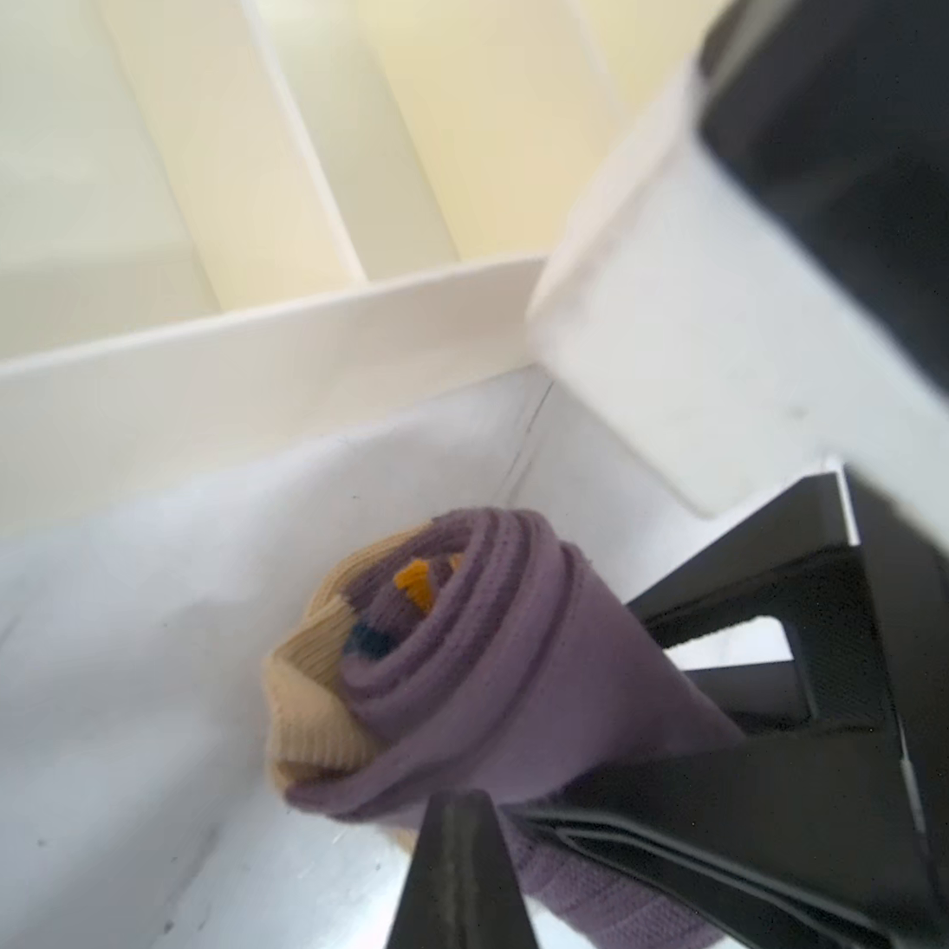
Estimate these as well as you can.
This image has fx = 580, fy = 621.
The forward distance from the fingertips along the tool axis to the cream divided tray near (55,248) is 2.8 inches.
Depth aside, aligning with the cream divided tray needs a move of 3.3 inches left and 3.0 inches up.
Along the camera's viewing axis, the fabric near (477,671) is 3.8 inches out.
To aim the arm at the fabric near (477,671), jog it 0.1 inches right and 0.8 inches up.
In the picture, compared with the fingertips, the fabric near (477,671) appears higher.
